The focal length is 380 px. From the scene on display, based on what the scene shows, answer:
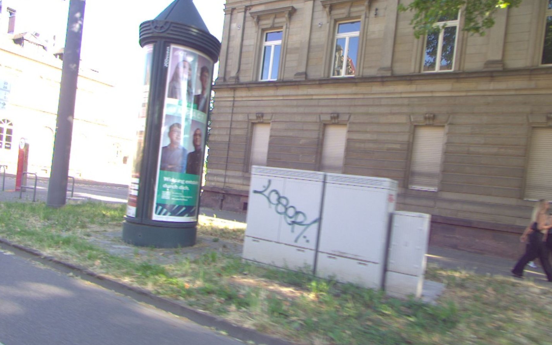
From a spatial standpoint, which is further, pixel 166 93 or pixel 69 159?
pixel 69 159

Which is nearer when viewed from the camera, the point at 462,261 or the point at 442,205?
the point at 462,261

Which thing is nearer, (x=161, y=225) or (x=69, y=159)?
(x=161, y=225)

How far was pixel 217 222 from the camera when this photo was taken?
11947 mm

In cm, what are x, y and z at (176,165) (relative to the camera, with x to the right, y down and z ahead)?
(-200, -12, 785)

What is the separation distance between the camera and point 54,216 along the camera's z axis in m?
9.17

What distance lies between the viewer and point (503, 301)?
566 centimetres

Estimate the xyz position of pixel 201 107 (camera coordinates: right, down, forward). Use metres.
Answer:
(-1.55, -1.31, 8.28)

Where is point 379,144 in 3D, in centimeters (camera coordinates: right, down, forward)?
(367, -94, 1352)

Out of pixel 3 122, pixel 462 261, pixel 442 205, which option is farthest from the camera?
pixel 3 122

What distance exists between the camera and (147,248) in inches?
299

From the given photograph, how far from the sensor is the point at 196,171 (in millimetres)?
8258

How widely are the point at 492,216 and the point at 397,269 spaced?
7.63 metres

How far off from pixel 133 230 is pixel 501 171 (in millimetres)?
10394

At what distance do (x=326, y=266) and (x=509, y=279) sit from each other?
13.4 feet

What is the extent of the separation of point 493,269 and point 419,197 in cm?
410

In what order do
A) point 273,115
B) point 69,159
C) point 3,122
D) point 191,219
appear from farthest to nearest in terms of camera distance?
point 3,122, point 273,115, point 69,159, point 191,219

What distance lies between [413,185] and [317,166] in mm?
3654

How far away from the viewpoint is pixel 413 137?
13.1m

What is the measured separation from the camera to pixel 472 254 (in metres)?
11.4

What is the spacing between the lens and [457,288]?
6.24m

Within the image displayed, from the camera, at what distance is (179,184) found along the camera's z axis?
26.0ft

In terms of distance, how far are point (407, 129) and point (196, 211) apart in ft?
26.3
